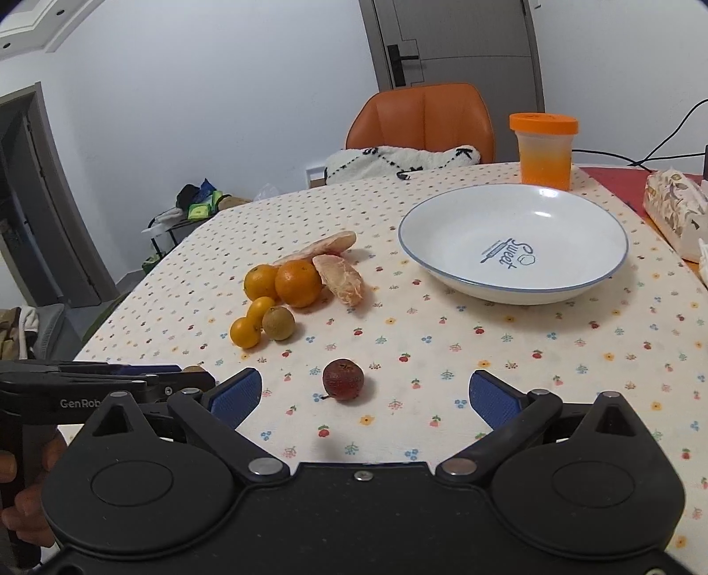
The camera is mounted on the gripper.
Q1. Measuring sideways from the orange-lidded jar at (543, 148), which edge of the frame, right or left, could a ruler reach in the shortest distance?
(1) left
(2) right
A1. 2

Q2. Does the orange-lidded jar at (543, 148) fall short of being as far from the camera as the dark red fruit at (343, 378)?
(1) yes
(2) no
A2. 2

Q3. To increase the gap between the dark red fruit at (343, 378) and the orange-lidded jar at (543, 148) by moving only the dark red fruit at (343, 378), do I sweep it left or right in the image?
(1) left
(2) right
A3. 1

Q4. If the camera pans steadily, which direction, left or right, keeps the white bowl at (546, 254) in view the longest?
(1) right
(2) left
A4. 1

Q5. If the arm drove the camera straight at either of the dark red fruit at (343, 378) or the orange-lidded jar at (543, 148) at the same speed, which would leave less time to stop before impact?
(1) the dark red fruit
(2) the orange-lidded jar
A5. 1

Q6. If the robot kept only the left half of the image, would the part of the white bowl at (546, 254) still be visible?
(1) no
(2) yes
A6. 1

